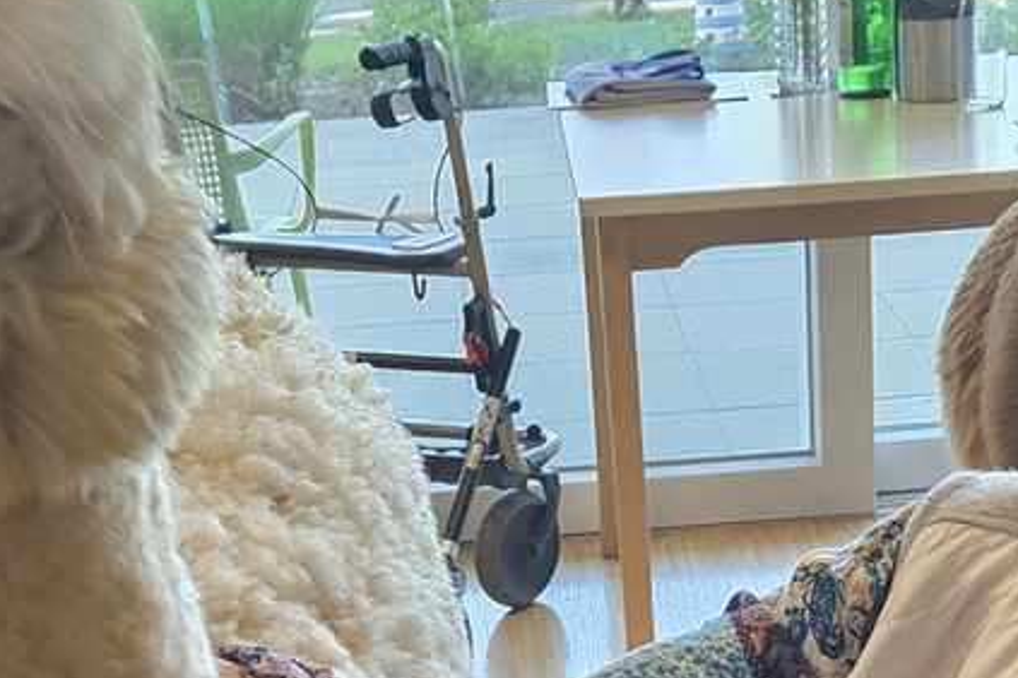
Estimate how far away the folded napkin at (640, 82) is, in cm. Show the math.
Opposite edges: (565, 92), (714, 83)
True span ≈ 23.7 cm
Span in the image = √((714 - 565)² + (92 - 83)²) = 149 px
Focal length ≈ 1960 px
Distance = focal length × true span / span in the image = 1960 × 23.7 / 149 = 311.8 cm
